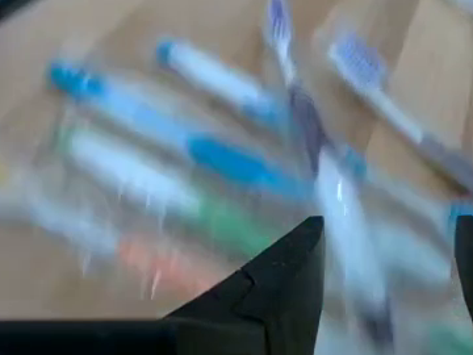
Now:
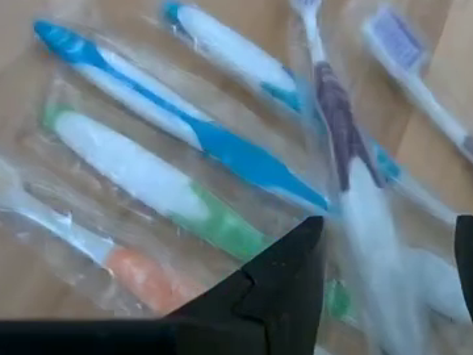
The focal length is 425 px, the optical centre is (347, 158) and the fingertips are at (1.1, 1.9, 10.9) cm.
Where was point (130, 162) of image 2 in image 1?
[134, 171]
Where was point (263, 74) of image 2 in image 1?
[244, 96]
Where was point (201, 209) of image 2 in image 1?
[196, 206]
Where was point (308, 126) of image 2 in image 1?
[284, 136]
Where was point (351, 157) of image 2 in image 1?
[322, 152]
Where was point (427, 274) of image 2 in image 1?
[393, 242]
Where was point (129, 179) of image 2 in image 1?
[132, 186]
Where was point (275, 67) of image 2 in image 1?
[254, 91]
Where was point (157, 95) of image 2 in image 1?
[153, 118]
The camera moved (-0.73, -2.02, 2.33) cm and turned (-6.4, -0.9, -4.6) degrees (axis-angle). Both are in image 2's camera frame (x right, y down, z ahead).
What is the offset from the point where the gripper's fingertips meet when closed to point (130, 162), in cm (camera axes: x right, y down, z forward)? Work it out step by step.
Same point in image 1: (134, 171)
Lens distortion: small
With the camera's turn undone = (134, 171) rotated by (6.4, 0.9, 4.6) degrees = (143, 107)
Parallax in y = 107 - 162 = -55 px
Pixels from centre = 107 - 158 = -51 px
Depth = (focal length * move down - pixels from centre * move ahead) / parallax = (425 * (-2.02) - (-51) * 2.33) / (-55) = (-858.5 - (-118.83)) / (-55) = -739.67 / (-55) = 13.4 cm
Right of the camera = (x - centre x) * depth / focal length = (130 - 347) * 13.4 / 425 = -6.8 cm
Down from the camera = (y - centre y) * depth / focal length = (162 - 158) * 13.4 / 425 = 0.1 cm
From the fingertips = (right, down, depth) - fingertips = (-6.8, 0.1, 13.4) - (1.1, 1.9, 10.9) = (-7.9, -1.8, 2.5) cm
Would closing now pinch that exact spot? no
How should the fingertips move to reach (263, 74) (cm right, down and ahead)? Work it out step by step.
Same point in image 1: (244, 96)
Lens distortion: small
With the camera's turn undone = (244, 96) rotated by (6.4, 0.9, 4.6) degrees = (256, 39)
Parallax in y = 39 - 74 = -35 px
Pixels from centre = 39 - 158 = -119 px
Depth = (focal length * move down - pixels from centre * move ahead) / parallax = (425 * (-2.02) - (-119) * 2.33) / (-35) = (-858.5 - (-277.27)) / (-35) = -581.23 / (-35) = 16.6 cm
Right of the camera = (x - centre x) * depth / focal length = (263 - 347) * 16.6 / 425 = -3.3 cm
Down from the camera = (y - centre y) * depth / focal length = (74 - 158) * 16.6 / 425 = -3.3 cm
From the fingertips = (right, down, depth) - fingertips = (-3.3, -3.3, 16.6) - (1.1, 1.9, 10.9) = (-4.4, -5.2, 5.7) cm
Would closing now pinch that exact spot? no
